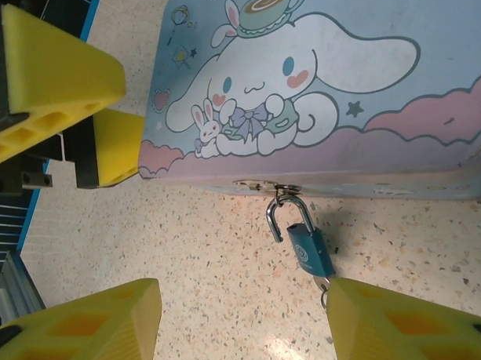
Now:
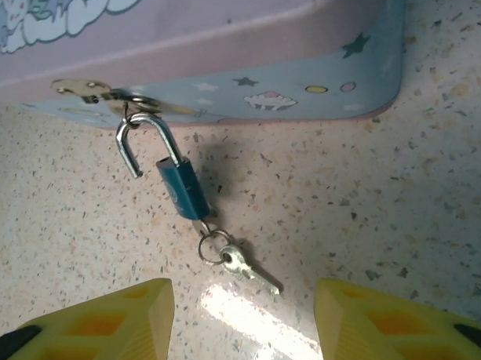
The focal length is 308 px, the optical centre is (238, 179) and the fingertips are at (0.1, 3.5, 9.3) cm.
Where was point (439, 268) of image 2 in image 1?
out of view
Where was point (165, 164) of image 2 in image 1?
[296, 230]
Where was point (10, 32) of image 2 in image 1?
[204, 144]
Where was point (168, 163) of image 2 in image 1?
[300, 230]
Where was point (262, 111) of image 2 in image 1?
[381, 194]
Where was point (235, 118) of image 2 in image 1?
[352, 195]
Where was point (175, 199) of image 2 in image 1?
[305, 259]
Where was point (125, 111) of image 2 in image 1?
[276, 194]
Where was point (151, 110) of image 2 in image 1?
[293, 193]
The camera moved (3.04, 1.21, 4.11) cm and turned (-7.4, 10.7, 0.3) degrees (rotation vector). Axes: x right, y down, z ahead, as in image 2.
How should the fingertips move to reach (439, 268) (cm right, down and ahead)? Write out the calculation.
In image 1: out of view, so can't triangulate
Estimated depth ~ 9.6 cm
Right of the camera = (x - centre x) * depth / focal length = (439 - 238) * 9.6 / 308 = 6.3 cm
Down from the camera = (y - centre y) * depth / focal length = (268 - 179) * 9.6 / 308 = 2.8 cm
From the fingertips = (right, down, depth) - fingertips = (6.3, 2.8, 9.6) - (0.1, 3.5, 9.3) = (6.2, -0.7, 0.3) cm
Would closing now pinch that exact spot? no
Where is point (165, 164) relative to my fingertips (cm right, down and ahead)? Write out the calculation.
In image 1: (296, 230)
Lens distortion: small
Corrected for the turn = (296, 230) rotated by (7.4, -10.7, -0.3) degrees = (238, 189)
Parallax in x = 238 - 165 = 73 px
Pixels from centre = 238 - 238 = 0 px
Depth = (focal length * move right - pixels from centre * move ahead) / parallax = (308 * 3.04 - 0 * 4.11) / 73 = (936.32 - 0) / 73 = 936.32 / 73 = 12.8 cm
Right of the camera = (x - centre x) * depth / focal length = (165 - 238) * 12.8 / 308 = -3.0 cm
Down from the camera = (y - centre y) * depth / focal length = (164 - 179) * 12.8 / 308 = -0.6 cm
From the fingertips = (right, down, depth) - fingertips = (-3.0, -0.6, 12.8) - (0.1, 3.5, 9.3) = (-3.1, -4.1, 3.5) cm
Would closing now pinch that exact spot? no
